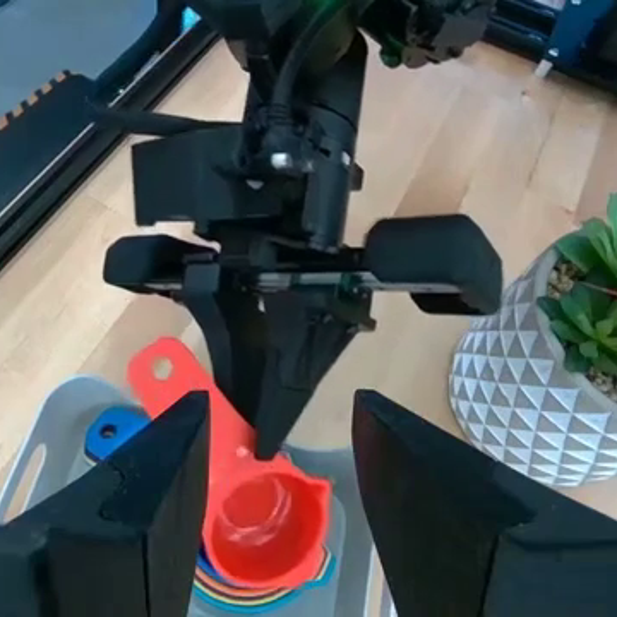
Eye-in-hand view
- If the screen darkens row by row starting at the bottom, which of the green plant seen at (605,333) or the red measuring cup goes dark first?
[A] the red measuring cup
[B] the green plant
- A
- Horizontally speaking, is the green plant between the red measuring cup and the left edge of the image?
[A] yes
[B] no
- B
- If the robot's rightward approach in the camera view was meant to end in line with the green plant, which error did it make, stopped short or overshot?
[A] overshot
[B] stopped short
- B
